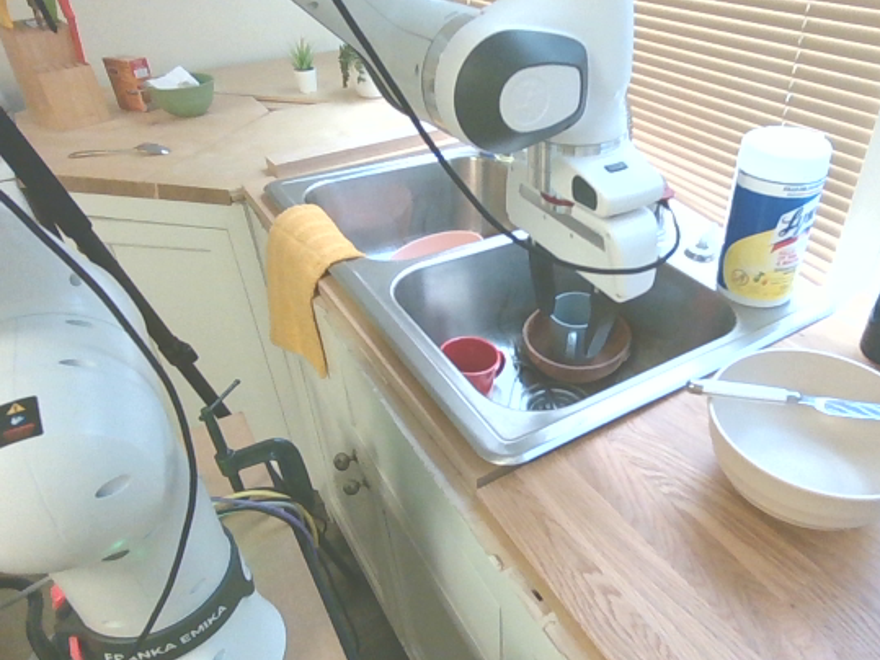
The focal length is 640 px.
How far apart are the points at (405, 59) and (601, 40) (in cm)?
14.7
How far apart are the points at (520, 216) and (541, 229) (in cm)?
4.0
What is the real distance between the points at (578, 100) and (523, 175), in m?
0.163
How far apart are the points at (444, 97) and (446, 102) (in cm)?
0.3
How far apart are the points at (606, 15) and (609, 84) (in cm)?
4.9
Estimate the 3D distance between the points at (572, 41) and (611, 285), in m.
0.198
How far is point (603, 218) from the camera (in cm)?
52.6
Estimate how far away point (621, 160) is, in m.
0.535
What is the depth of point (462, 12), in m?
0.467
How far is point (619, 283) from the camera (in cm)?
54.7
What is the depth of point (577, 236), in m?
0.583
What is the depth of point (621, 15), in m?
0.476
